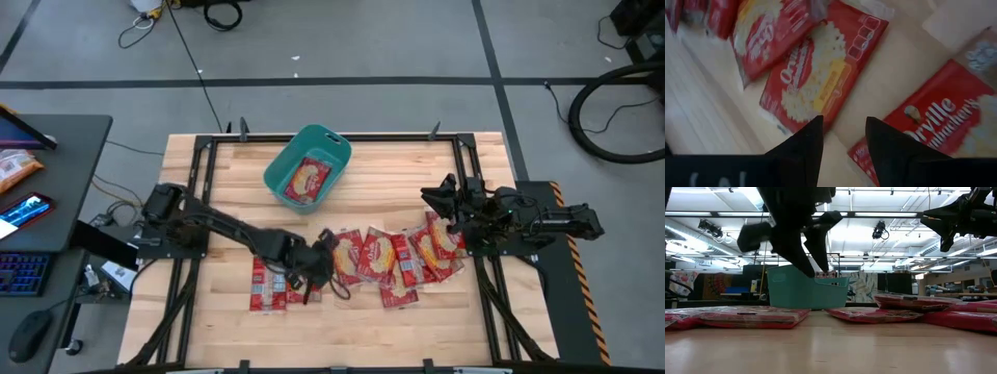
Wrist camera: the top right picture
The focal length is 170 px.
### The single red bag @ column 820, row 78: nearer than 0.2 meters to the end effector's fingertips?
yep

